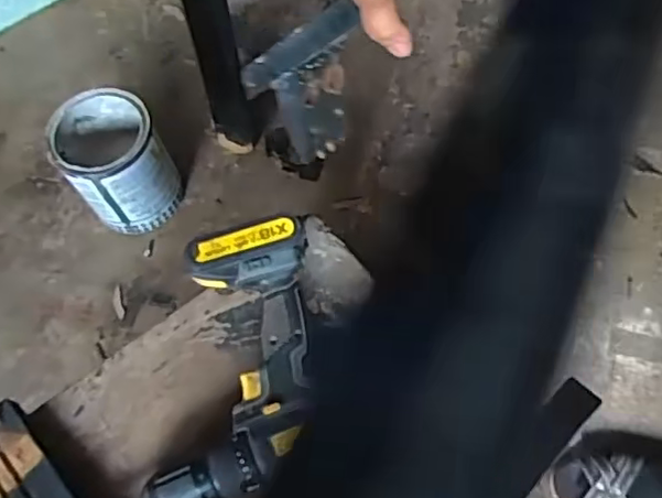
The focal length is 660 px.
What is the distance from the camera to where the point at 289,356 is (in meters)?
0.566

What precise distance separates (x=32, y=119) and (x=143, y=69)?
0.233 meters

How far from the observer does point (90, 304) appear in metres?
1.135

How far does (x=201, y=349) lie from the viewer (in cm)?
62.4

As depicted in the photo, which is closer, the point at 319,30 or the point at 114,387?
the point at 319,30

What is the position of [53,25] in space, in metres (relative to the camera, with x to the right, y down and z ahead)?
(-0.602, -0.485, 1.441)

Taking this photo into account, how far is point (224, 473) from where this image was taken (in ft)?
1.780

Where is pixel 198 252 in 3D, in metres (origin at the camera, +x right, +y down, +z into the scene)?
(-0.112, 0.003, 0.561)

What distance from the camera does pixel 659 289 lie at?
3.469 ft

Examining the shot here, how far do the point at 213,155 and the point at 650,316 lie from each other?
2.677 feet

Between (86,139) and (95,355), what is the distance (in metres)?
0.367

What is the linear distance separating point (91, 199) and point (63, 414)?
54.7 cm

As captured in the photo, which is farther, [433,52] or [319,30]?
[433,52]

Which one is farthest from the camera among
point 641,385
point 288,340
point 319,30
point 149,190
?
point 149,190

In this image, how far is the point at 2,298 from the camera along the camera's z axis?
1.156 m

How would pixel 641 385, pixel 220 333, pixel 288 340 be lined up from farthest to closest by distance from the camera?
pixel 641 385 → pixel 220 333 → pixel 288 340

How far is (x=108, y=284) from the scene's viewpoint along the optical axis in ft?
3.753

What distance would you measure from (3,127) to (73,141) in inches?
10.40

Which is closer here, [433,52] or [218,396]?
[218,396]

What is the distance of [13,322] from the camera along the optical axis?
1139mm

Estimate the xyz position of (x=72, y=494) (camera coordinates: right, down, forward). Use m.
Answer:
(-0.214, 0.203, 0.560)

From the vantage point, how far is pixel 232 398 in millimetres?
600

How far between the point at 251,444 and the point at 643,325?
0.752 m
